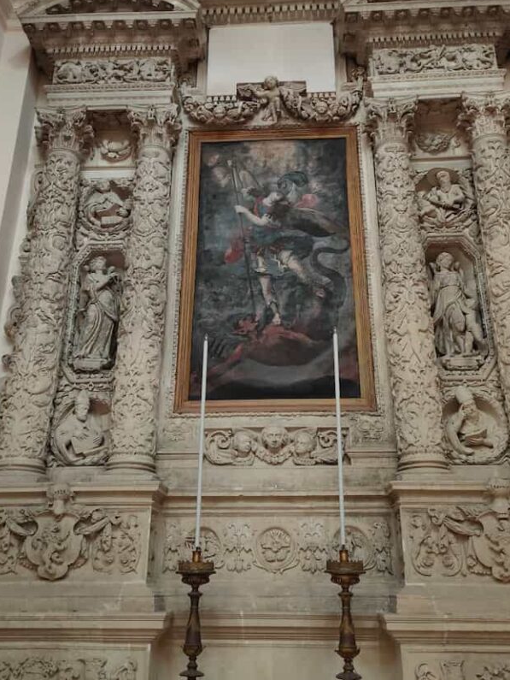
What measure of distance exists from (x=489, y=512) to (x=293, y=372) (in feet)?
6.92

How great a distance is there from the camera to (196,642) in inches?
183

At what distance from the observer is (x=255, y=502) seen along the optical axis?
601 cm

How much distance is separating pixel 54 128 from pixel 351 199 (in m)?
3.32

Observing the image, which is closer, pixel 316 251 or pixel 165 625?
pixel 165 625

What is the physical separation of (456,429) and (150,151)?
13.8ft

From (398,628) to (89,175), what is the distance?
18.1ft

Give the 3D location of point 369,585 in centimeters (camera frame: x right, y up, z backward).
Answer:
(94, -201, -576)

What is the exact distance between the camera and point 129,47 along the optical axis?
7.68 metres

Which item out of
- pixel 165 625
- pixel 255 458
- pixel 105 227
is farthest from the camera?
pixel 105 227

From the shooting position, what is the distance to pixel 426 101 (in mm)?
7271

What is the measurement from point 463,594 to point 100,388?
3667 mm

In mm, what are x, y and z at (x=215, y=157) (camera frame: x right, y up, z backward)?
(-440, 2032, -7592)

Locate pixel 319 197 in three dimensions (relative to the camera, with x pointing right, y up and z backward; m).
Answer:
(0.69, 1.53, -7.31)

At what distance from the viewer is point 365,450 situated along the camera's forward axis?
623 cm

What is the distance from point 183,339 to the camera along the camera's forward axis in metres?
6.84

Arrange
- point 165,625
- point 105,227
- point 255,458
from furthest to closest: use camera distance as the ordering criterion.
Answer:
point 105,227, point 255,458, point 165,625

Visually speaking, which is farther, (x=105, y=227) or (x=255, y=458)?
(x=105, y=227)

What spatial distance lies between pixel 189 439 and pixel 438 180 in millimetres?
3814

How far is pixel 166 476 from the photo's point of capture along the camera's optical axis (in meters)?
6.30

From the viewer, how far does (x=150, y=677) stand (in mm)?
5216

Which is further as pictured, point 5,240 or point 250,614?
point 5,240

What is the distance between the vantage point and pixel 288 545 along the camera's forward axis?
19.3 ft
